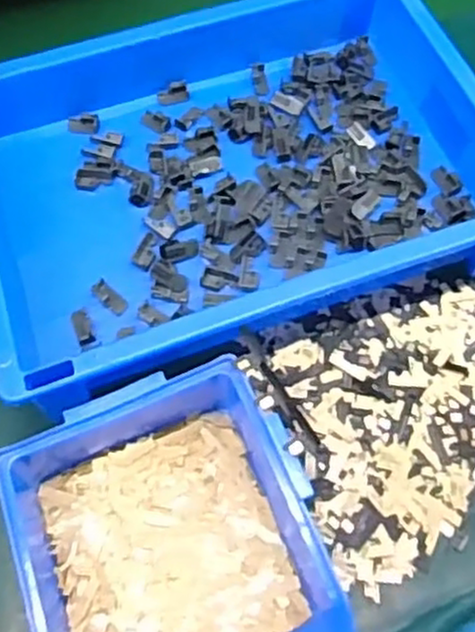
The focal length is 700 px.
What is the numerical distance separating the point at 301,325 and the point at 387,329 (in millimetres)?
50

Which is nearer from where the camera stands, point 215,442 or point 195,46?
point 215,442

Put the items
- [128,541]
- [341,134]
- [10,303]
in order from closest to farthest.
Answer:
[128,541], [10,303], [341,134]

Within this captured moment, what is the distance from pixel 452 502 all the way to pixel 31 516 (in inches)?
8.38

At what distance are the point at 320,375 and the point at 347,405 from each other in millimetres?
21

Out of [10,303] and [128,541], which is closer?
[128,541]

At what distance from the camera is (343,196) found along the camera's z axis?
0.428m

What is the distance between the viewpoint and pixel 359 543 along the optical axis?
0.378 metres

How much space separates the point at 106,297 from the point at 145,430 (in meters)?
0.078

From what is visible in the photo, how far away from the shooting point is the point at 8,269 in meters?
0.419

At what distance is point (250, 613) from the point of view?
14.08 inches

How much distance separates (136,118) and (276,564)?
0.907 feet

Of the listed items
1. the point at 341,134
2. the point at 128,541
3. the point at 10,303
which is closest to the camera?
the point at 128,541

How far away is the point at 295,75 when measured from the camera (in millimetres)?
468

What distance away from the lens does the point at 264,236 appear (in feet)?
1.382

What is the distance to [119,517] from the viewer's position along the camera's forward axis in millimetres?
371

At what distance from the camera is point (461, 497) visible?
39.0cm

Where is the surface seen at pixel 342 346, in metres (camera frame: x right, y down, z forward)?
(0.060, 0.015, 0.414)

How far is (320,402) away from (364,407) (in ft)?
0.078

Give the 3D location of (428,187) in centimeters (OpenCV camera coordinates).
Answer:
(12.1, -8.2, 44.1)

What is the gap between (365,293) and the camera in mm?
430

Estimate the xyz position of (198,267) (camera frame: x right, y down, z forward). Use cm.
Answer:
(-2.3, -3.0, 41.5)

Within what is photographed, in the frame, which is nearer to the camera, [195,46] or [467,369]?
[467,369]
